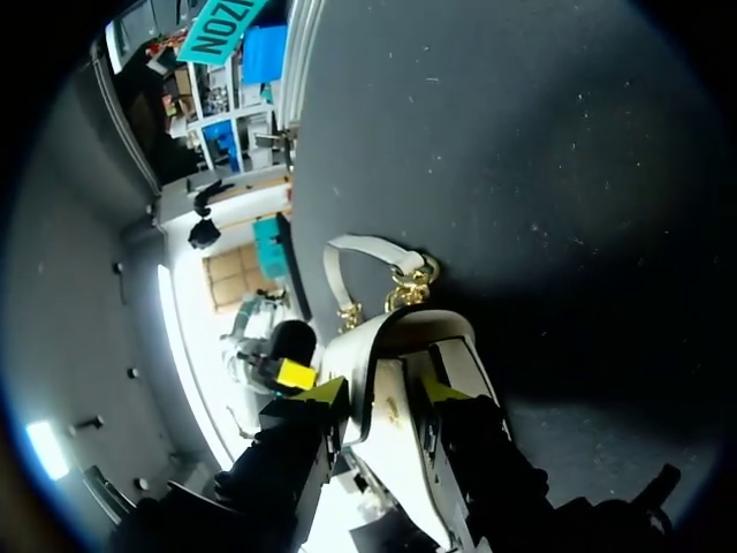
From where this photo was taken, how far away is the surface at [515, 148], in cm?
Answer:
From the viewpoint of this photo, the surface at [515, 148] is 6.2 cm away.
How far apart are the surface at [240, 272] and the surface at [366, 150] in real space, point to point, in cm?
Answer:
Straight-line distance, the surface at [240, 272] to the surface at [366, 150]: 334.0 cm.
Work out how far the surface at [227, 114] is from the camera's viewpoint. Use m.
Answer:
From where the picture was taken, the surface at [227, 114] is about 1.717 m away.
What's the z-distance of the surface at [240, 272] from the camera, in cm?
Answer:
In camera coordinates, the surface at [240, 272] has a depth of 289.6 cm.
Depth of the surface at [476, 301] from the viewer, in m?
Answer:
The surface at [476, 301] is at a depth of 0.103 m.
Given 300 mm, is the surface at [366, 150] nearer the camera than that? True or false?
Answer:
True
